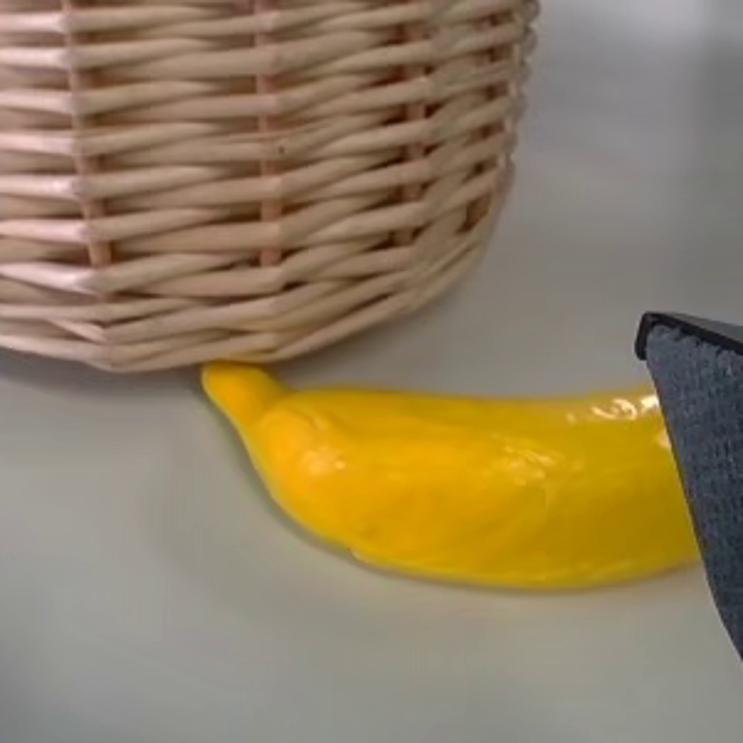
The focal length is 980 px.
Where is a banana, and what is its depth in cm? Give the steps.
Location: (477, 482)
Opposite edges: (443, 580), (452, 395)
Apparent size = sqrt((452 - 443)^2 + (580 - 395)^2) = 185 px
Real size: about 3.3 cm
Depth = focal length * real size / apparent size = 980 * 3.3 / 185 = 17.5 cm
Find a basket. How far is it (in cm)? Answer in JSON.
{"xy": [154, 75], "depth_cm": 18.1}
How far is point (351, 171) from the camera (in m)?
0.202
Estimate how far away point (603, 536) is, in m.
0.170
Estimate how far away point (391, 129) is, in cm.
20.1
